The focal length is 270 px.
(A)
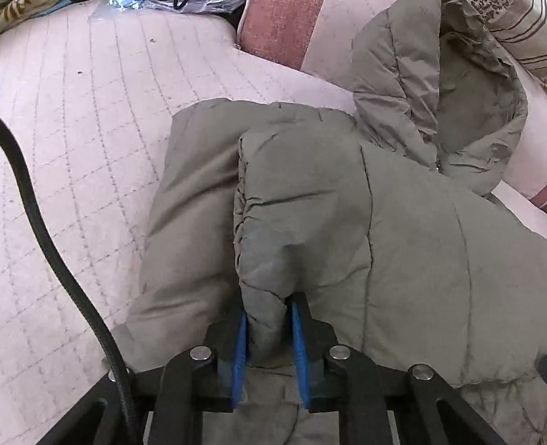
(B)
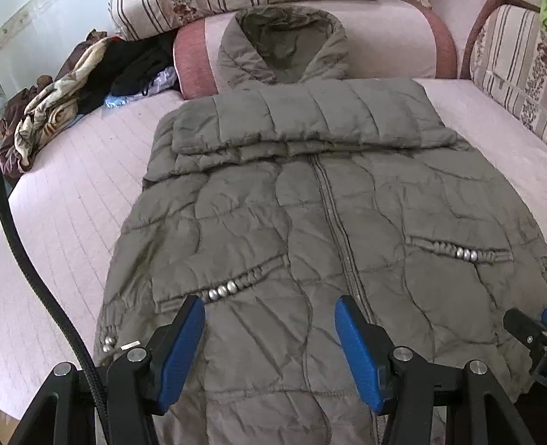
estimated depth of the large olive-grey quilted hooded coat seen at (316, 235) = 26.5 cm
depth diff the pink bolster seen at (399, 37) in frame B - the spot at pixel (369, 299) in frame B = 33.3 cm
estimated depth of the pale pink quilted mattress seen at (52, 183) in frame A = 16.0 cm
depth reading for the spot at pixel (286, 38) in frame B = 53.2 cm
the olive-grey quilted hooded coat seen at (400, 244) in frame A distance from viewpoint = 13.6 cm
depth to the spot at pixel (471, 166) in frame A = 25.5 cm
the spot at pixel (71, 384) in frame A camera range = 10.9 cm
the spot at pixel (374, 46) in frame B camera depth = 56.6 cm
